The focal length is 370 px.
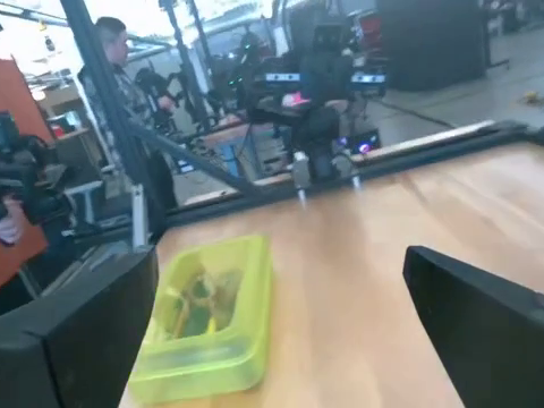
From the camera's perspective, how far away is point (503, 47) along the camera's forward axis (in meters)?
4.194

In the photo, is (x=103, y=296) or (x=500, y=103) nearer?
(x=103, y=296)

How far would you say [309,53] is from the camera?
54.4 cm

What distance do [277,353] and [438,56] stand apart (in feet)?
14.860

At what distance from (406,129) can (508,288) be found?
354.5cm

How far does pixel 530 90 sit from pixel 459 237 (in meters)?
4.229

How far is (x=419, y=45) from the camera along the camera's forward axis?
406.8cm

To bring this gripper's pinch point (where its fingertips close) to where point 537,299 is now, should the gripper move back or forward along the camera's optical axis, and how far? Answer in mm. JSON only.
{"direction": "back", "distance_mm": 37}

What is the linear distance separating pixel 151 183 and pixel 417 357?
1.930 ft

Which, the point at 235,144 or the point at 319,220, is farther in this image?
the point at 235,144

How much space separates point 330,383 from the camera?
0.306m

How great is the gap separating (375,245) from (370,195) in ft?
0.582

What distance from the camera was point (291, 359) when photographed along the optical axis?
340mm

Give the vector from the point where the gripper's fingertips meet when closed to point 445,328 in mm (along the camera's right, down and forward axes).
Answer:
(38, 13, -16)

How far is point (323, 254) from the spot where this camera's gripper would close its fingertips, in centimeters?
40.3

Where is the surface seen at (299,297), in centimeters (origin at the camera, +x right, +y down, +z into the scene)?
(3.2, 10.8, 42.7)

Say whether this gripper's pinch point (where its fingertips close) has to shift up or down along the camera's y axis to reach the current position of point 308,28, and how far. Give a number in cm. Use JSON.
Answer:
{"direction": "up", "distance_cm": 28.1}

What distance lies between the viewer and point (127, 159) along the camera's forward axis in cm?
71.6

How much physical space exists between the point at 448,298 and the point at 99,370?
0.082 meters

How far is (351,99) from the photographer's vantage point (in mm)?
543

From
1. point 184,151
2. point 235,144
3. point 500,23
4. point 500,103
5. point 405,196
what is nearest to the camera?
point 405,196

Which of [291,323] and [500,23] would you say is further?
[500,23]

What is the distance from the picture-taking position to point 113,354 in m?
0.079

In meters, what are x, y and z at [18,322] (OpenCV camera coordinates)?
(-0.044, 0.020, 0.061)

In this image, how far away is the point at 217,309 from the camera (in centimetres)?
43.8

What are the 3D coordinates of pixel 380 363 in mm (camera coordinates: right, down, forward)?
(90, 133, 312)

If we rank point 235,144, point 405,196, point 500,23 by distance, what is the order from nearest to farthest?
point 405,196 → point 235,144 → point 500,23
